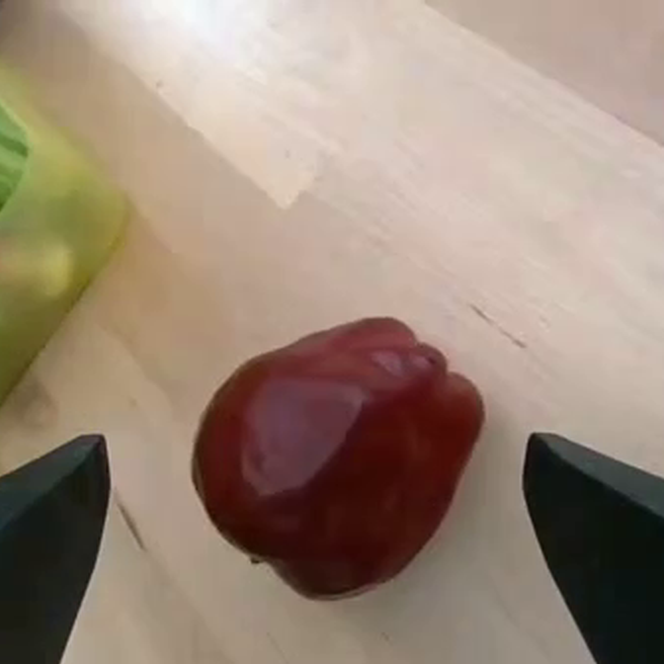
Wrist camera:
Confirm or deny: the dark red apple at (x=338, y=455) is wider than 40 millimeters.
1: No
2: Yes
2
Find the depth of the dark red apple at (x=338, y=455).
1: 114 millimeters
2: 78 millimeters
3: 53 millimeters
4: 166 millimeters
4
